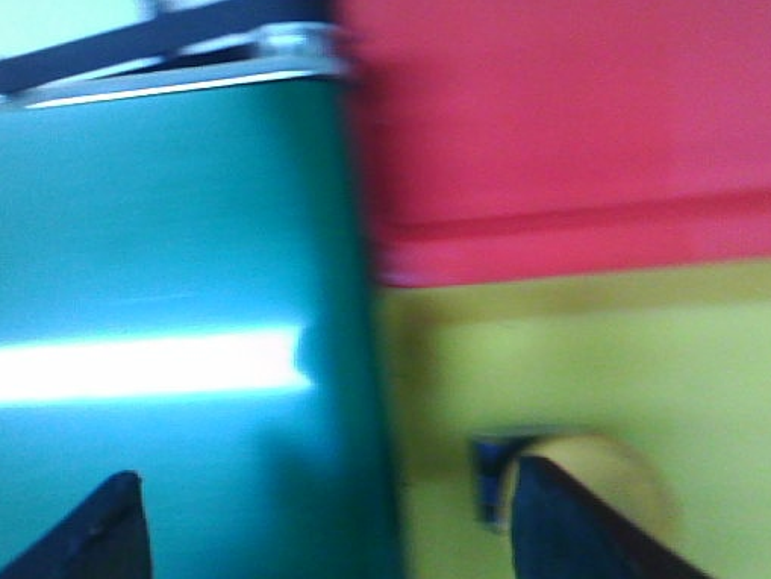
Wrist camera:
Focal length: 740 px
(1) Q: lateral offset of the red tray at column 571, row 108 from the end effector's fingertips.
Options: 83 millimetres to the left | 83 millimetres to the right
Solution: 83 millimetres to the right
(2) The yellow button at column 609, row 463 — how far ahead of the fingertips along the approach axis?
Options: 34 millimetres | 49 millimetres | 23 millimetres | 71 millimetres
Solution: 49 millimetres
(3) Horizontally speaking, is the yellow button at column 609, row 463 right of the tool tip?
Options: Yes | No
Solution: Yes
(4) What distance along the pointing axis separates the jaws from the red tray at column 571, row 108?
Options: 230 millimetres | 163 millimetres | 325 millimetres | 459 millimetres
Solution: 163 millimetres
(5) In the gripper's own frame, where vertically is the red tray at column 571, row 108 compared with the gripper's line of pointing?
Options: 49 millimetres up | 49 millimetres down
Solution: 49 millimetres up
